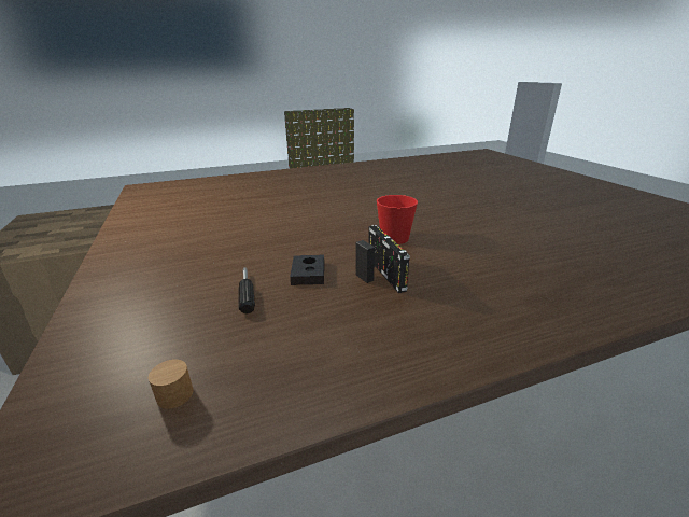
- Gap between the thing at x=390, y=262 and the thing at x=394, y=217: 61 mm
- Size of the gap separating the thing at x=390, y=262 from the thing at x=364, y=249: 22 mm
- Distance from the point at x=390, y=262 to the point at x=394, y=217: 148 mm
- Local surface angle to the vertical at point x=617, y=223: 90 degrees
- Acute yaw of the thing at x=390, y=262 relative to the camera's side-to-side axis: 71 degrees
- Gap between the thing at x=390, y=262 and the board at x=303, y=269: 85 mm
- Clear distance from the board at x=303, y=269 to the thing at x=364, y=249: 56 mm
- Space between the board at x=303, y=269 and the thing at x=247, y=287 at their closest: 61 mm
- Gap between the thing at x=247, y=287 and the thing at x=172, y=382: 134 mm
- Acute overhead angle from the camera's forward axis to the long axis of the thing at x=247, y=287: 14 degrees
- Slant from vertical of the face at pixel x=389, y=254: 1 degree
